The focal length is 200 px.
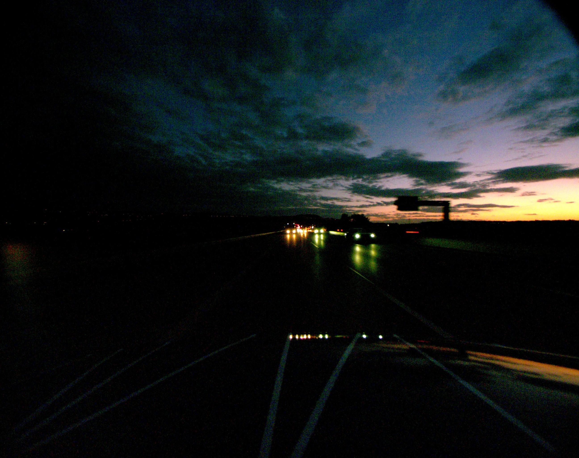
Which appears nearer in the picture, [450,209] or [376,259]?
[376,259]

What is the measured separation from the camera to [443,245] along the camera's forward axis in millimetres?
13627

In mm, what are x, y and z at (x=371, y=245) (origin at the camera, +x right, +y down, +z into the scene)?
(6947, 1245, 17380)

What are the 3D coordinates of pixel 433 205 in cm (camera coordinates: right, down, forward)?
(2903, -526, 4137)

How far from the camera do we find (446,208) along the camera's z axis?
136ft

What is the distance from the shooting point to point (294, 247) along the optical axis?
1808 centimetres

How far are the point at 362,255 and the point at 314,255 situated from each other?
2.80 meters

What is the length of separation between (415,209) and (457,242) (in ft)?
106

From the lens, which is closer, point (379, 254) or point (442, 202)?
point (379, 254)

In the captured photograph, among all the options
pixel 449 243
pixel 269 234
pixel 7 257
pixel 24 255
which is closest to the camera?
pixel 449 243

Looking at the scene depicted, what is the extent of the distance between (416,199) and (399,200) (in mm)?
3533

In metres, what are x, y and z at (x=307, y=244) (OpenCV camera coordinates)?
(1.75, 1.33, 20.72)

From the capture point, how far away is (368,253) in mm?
12960

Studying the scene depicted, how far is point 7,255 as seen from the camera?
18.6 m

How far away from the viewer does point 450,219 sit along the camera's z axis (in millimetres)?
40801

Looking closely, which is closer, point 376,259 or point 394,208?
point 376,259

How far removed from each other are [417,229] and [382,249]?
2956 cm

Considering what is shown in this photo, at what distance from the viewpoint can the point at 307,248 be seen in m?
16.3

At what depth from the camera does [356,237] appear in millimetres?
22590

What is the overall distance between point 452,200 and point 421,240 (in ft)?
112

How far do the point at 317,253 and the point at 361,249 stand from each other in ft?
11.5

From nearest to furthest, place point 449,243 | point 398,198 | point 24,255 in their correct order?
point 449,243, point 24,255, point 398,198

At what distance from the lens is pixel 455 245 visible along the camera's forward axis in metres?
12.6
